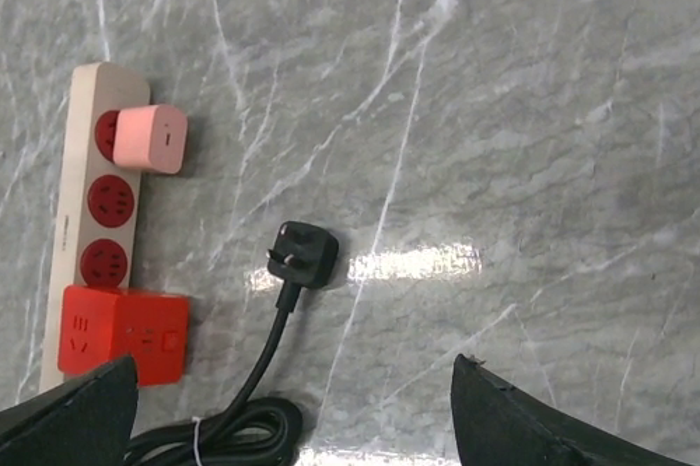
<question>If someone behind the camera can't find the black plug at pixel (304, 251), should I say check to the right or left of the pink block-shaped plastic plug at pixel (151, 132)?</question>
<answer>right</answer>
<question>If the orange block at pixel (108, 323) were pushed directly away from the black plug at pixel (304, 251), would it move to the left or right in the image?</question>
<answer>left</answer>
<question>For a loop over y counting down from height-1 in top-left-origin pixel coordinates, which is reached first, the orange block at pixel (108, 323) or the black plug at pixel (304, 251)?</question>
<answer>the orange block</answer>
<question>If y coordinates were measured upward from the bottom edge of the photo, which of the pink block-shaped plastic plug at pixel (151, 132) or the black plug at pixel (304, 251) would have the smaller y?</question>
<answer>the black plug</answer>
